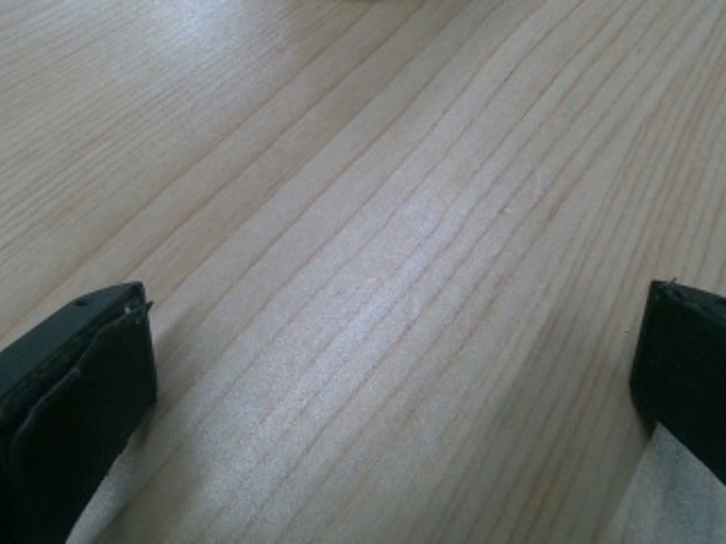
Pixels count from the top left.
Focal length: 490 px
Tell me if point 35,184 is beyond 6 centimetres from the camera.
yes
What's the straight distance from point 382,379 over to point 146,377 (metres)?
About 0.048 metres, straight-line.
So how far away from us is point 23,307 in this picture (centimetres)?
Approximately 10.5 centimetres.
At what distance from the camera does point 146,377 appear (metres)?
Close to 0.081 metres.
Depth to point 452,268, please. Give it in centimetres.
Its depth is about 11.8 centimetres.
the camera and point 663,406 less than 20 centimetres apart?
yes
